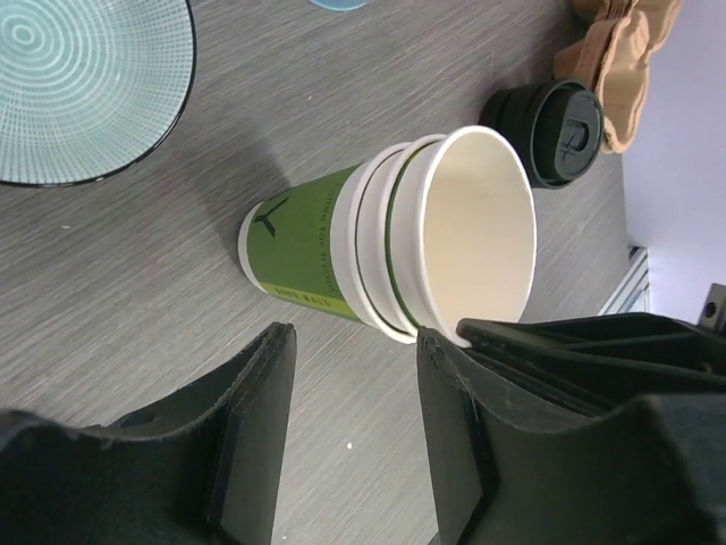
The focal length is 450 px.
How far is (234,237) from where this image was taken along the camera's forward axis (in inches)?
10.33

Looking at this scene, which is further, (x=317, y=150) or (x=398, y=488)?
(x=398, y=488)

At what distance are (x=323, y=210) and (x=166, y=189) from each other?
0.098 m

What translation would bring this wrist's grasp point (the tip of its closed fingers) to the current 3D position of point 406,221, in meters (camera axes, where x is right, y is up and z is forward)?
(0.018, 0.036, 0.002)

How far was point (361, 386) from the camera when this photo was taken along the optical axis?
1.158 ft

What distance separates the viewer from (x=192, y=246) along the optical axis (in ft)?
0.811

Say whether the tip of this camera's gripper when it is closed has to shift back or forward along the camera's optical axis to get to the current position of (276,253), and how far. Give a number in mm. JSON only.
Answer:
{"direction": "forward", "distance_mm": 73}

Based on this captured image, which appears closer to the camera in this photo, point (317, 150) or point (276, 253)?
point (276, 253)

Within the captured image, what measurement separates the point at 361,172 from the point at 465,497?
130 mm

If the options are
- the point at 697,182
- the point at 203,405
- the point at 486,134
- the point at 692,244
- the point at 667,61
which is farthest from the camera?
the point at 692,244

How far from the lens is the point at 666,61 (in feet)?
1.712

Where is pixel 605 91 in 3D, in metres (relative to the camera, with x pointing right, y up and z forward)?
(0.246, 0.187, 0.450)

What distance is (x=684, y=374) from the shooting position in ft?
0.396

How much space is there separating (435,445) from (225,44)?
228 mm

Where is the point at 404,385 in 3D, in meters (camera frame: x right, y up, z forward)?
(0.035, -0.096, 0.387)

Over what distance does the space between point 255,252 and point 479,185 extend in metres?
0.122

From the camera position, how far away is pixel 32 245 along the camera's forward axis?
0.201 m

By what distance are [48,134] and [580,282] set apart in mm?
573

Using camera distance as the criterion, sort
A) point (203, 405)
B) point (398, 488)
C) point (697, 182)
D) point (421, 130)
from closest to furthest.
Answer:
point (203, 405)
point (421, 130)
point (398, 488)
point (697, 182)

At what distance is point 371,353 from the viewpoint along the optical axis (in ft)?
1.160

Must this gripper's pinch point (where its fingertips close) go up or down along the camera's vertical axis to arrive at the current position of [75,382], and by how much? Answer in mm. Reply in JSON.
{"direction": "down", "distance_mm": 36}

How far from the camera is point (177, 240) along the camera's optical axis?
242mm

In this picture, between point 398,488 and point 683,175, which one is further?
point 683,175

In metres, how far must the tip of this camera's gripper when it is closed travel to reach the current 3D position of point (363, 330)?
0.196

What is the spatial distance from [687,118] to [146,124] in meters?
0.622

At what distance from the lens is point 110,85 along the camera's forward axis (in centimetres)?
19.0

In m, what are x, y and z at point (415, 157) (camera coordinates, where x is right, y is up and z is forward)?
(0.019, 0.043, 0.163)
